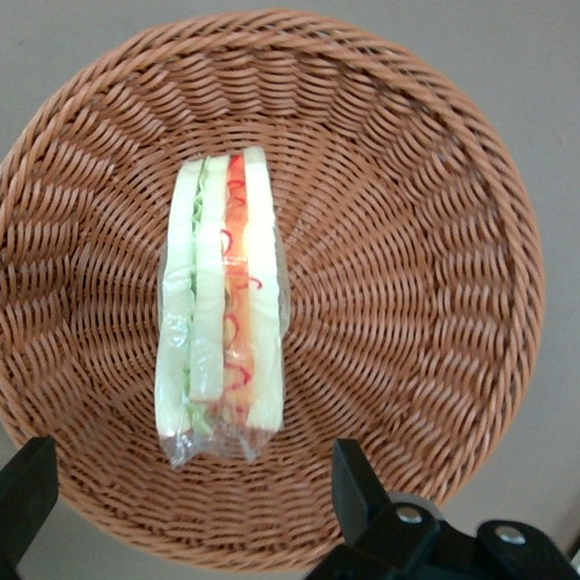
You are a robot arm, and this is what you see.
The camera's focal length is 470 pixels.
The camera sees the sandwich at <219, 308> at a depth of 7.5 inches.
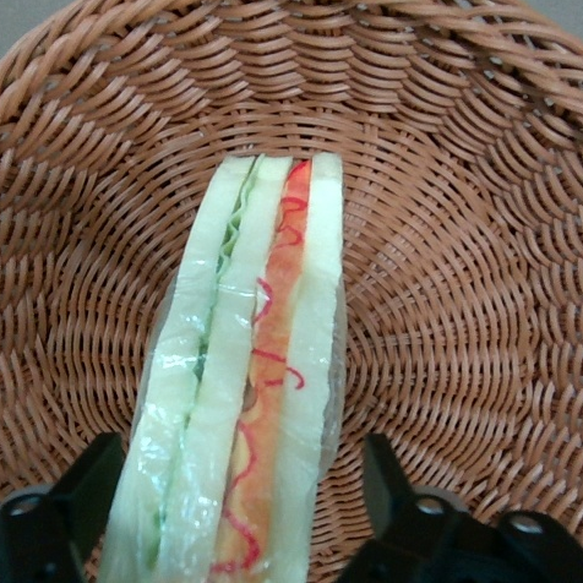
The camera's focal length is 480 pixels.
The camera sees the sandwich at <241, 387> at a depth of 5.0 inches.
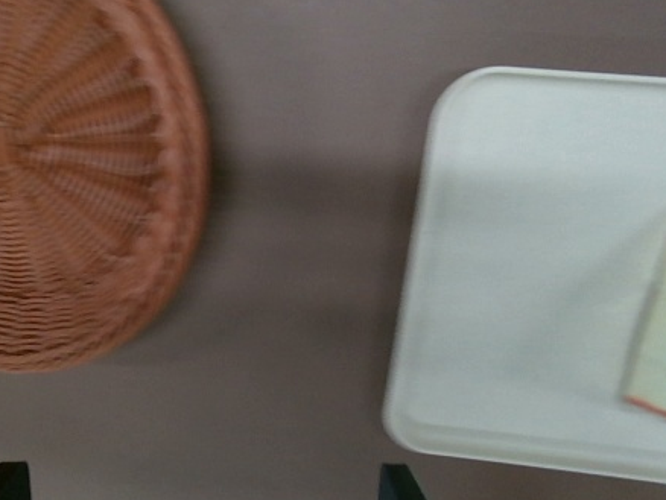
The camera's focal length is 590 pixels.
The camera sees the tray at <523, 259> at a depth of 14.9 inches.
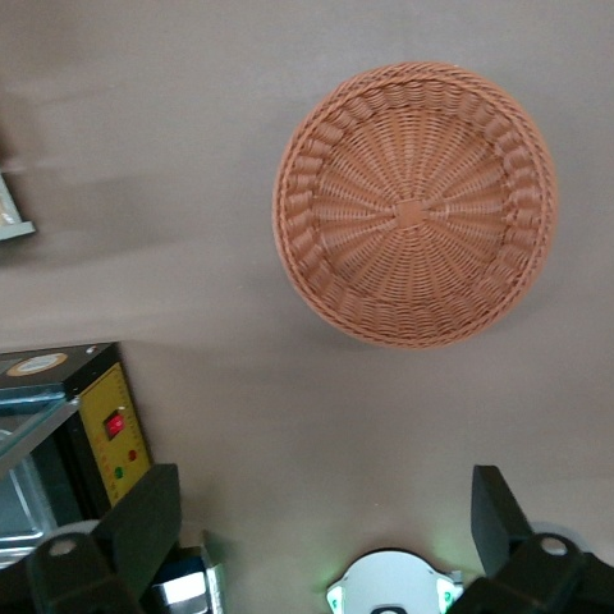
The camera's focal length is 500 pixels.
The camera sees the reddish-brown wicker basket at <415, 205> at a depth of 21.6 inches.
